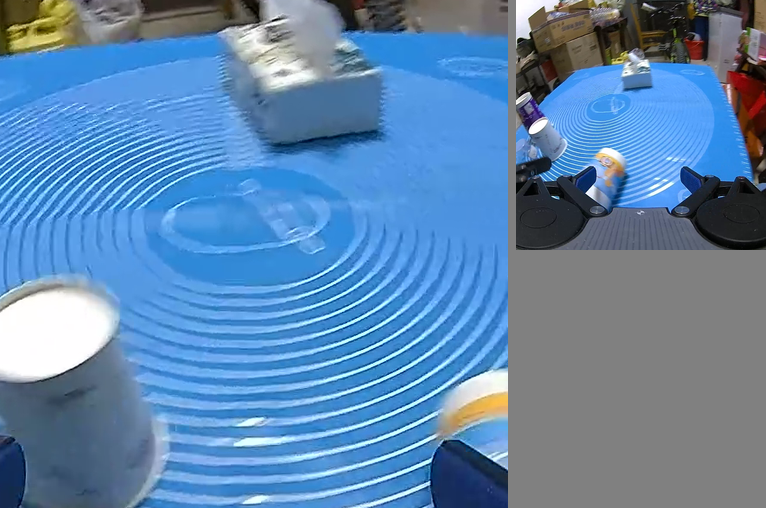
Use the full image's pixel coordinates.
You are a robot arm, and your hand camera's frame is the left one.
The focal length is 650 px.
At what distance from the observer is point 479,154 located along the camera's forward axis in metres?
0.450

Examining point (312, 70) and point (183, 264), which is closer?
point (183, 264)

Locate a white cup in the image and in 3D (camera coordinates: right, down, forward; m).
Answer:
(71, 396), at (-0.059, 0.046, 0.200)

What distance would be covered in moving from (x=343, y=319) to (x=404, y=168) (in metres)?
0.157

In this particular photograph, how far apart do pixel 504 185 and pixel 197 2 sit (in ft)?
6.815

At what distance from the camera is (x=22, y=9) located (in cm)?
154.7

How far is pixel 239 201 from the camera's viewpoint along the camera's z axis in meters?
0.406

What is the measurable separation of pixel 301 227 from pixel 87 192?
0.479 feet

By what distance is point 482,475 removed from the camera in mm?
111

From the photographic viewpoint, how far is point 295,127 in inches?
17.84

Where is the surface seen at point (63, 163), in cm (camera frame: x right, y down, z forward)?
(-13.8, -6.7, 45.4)

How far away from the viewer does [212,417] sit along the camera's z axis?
0.897 feet

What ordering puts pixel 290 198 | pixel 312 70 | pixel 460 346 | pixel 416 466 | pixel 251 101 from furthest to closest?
pixel 251 101
pixel 312 70
pixel 290 198
pixel 460 346
pixel 416 466

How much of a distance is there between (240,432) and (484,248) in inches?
7.40

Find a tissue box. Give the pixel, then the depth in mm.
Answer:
(305, 75), 439 mm

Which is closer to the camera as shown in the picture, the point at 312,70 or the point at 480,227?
the point at 480,227

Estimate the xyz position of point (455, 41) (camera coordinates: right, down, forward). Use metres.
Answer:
(0.216, -0.229, 0.644)

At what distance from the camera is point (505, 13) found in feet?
4.696

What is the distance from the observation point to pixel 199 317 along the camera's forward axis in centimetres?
32.3
